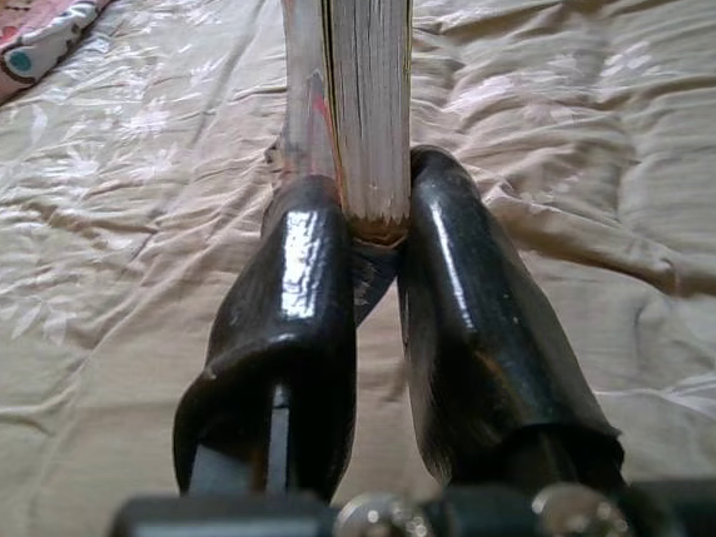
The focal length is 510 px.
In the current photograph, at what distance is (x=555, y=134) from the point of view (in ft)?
1.383

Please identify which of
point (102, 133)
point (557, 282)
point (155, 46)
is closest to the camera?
point (557, 282)

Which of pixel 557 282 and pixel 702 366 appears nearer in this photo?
pixel 702 366

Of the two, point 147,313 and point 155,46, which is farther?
point 155,46

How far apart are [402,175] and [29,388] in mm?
454

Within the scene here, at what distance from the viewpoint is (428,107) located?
495 millimetres

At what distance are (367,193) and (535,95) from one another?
1.470ft

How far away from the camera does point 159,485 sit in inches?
13.04

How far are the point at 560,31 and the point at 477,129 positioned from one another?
164 millimetres

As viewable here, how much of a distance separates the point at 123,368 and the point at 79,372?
0.143 feet

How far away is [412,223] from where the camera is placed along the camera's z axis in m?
0.074

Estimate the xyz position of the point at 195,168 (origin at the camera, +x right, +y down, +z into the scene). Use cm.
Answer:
(-17.8, -10.9, 54.3)

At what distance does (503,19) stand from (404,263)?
1.847ft

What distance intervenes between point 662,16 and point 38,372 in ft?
2.159

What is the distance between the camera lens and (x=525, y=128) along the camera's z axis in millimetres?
436

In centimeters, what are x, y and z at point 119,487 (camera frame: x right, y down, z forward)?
(-16.2, 14.8, 33.8)

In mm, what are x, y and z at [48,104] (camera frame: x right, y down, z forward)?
(-470, -249, 750)

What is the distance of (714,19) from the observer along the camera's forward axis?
0.450 m

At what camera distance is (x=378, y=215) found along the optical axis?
2.96 inches

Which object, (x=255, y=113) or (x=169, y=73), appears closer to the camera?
(x=255, y=113)

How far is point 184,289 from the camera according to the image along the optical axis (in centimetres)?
43.3

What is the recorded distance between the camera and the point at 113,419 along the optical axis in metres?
0.373

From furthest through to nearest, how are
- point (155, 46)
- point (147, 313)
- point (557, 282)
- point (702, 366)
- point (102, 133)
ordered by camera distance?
point (155, 46) > point (102, 133) > point (147, 313) > point (557, 282) > point (702, 366)
